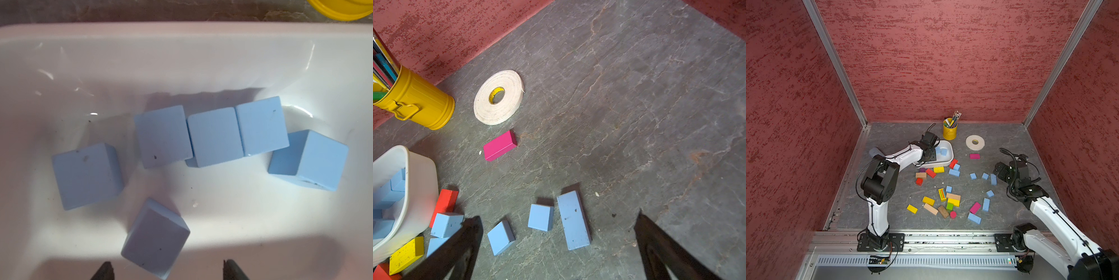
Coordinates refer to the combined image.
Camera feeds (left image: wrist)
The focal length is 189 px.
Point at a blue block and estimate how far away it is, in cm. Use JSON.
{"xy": [154, 238], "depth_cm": 10.8}
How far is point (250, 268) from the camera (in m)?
0.144
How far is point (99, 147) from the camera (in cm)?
10.6
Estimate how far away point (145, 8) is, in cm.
14.0
